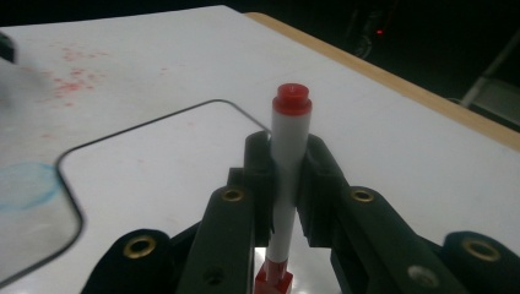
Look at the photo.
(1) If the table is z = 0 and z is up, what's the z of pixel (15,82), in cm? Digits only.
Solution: 0.0
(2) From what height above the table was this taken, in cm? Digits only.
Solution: 15.6
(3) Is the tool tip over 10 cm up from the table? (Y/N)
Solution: N
